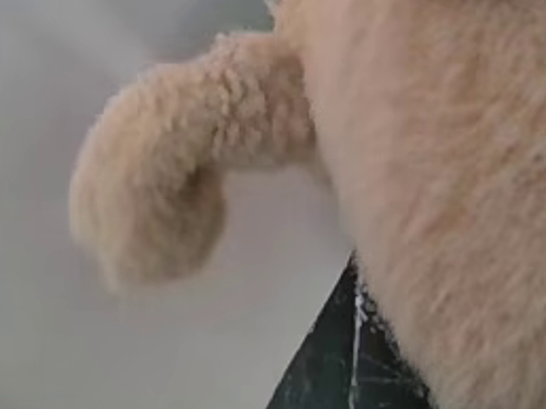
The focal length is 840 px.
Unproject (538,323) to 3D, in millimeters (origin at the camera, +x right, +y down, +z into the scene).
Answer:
(19, 8, 57)

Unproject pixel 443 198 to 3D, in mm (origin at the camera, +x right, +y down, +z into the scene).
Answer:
(12, 0, 60)

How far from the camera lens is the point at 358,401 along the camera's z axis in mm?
61

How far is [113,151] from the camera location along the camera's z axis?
0.296ft

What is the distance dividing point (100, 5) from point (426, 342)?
0.162 meters

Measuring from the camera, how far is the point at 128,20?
0.670ft

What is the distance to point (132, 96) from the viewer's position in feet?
0.299

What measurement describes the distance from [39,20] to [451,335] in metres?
0.154

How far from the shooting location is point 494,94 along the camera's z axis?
0.058 m

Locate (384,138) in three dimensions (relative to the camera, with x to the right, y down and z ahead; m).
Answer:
(0.009, -0.005, 0.063)

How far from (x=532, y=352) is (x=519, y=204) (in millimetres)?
11

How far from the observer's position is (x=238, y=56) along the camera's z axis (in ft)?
0.282

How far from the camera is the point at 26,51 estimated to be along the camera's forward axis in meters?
0.183

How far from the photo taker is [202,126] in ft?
0.285

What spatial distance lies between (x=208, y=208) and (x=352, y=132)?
0.107ft

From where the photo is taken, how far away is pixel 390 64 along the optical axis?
0.063 m

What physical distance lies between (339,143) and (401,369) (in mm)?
19

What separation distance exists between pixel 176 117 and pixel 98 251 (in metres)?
0.017
